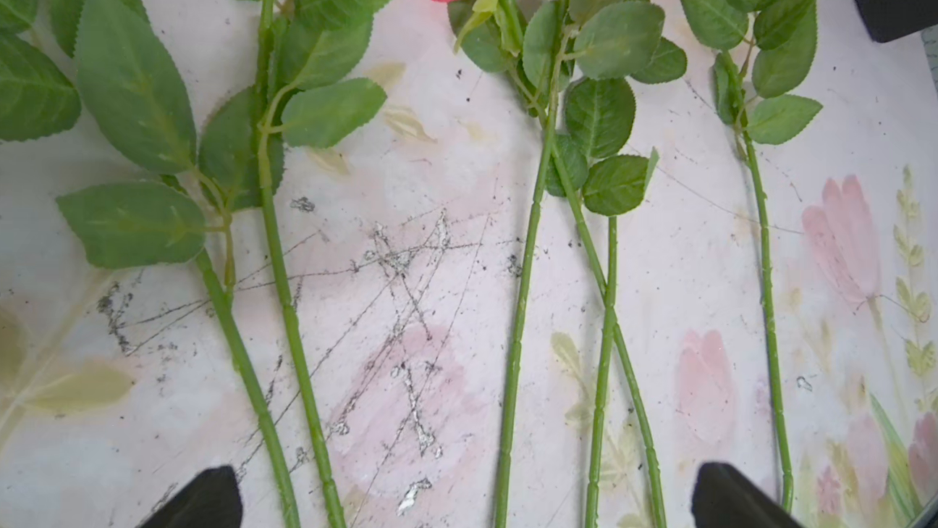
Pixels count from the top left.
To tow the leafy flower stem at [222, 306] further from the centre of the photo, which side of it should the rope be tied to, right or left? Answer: Left
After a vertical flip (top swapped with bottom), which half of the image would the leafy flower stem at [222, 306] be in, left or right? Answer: Left
